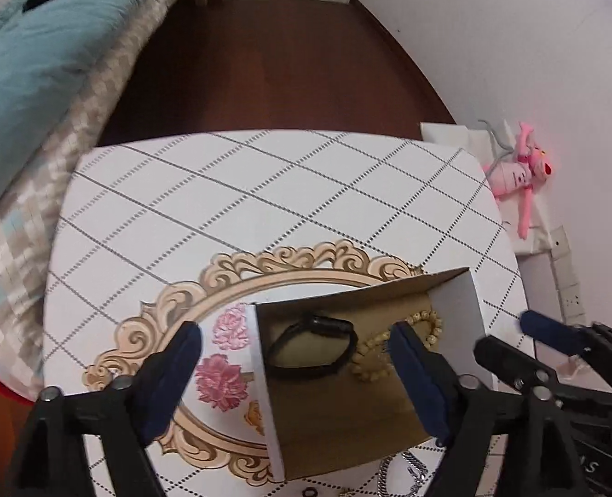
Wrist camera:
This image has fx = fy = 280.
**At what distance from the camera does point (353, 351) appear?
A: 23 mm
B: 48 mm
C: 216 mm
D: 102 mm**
C: 216 mm

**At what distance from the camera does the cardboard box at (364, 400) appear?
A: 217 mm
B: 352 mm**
A: 217 mm

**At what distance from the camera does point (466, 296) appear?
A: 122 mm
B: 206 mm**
B: 206 mm

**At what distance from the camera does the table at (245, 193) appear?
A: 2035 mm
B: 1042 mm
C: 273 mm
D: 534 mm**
C: 273 mm

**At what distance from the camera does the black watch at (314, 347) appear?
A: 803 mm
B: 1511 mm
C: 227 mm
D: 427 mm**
C: 227 mm

